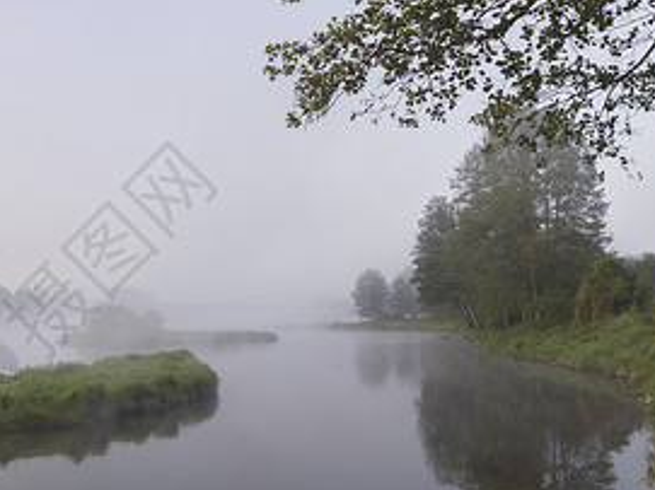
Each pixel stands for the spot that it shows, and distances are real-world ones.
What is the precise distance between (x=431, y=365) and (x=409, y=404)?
17098 millimetres

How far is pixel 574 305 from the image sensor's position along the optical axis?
53.2m

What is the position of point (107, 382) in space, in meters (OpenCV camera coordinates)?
(-6.22, 3.93, 25.12)

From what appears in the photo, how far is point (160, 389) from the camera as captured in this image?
88.9 feet

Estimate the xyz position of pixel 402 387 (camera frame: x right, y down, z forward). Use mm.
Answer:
(2486, 5371, 35808)

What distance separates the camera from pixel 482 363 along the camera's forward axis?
4762 centimetres

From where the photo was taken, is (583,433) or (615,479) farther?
(583,433)

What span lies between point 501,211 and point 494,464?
40292 mm

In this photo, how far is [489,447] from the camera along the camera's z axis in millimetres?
20894

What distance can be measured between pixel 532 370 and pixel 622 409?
1511 centimetres

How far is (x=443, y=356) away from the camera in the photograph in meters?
54.6

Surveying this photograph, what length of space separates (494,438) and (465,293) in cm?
5133

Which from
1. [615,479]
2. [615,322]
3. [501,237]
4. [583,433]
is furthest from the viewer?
[501,237]

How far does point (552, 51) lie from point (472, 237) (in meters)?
53.8

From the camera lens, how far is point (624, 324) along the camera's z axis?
145ft

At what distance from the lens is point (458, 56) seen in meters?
7.66

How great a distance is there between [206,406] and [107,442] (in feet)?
27.1

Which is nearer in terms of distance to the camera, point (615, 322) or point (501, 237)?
point (615, 322)

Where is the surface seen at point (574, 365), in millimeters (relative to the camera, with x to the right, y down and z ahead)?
(9734, 5165, 42255)

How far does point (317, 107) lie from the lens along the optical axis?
762 centimetres

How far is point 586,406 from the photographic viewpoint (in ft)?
90.8

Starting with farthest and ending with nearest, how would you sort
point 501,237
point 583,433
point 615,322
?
point 501,237 → point 615,322 → point 583,433
